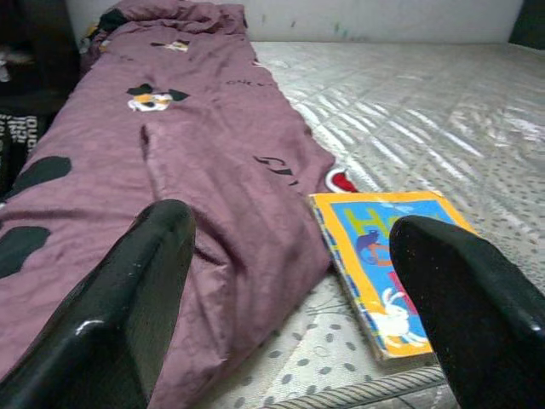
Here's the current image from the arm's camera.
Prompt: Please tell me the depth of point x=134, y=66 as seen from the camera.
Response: 0.812 m

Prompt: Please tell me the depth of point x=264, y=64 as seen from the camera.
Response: 1.012 m

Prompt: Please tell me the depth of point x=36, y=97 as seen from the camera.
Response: 0.921 m

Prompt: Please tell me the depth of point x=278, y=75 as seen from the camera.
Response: 0.918 m

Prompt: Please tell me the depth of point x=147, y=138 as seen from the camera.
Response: 0.250 m

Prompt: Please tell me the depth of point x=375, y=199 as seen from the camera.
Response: 0.385 m

